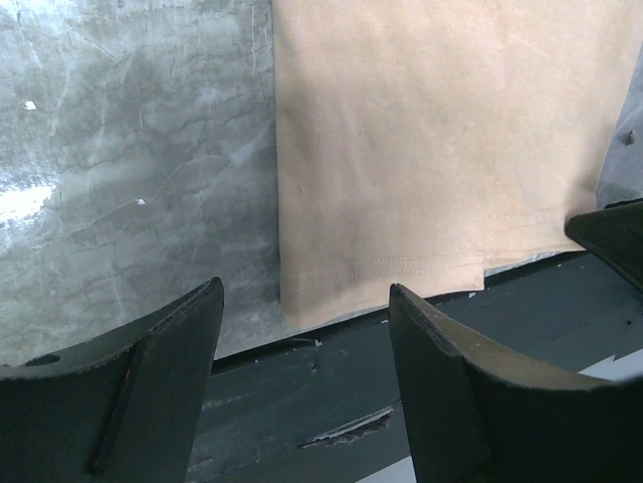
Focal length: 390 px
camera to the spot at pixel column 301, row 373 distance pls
Approx. 207 millimeters

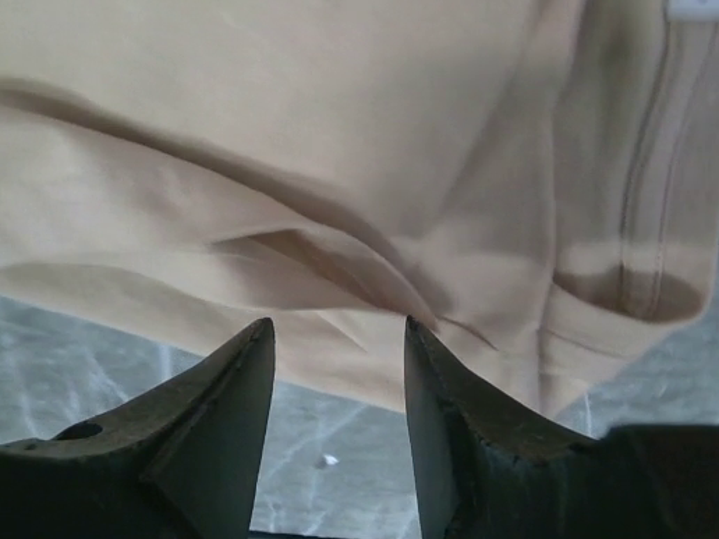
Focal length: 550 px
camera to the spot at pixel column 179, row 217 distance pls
Approx. 158 millimeters

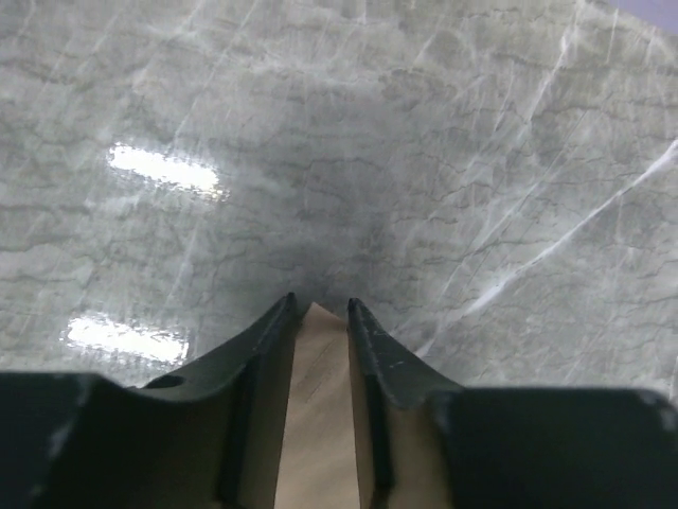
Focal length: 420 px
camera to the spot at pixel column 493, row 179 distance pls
Approx. 159 millimeters

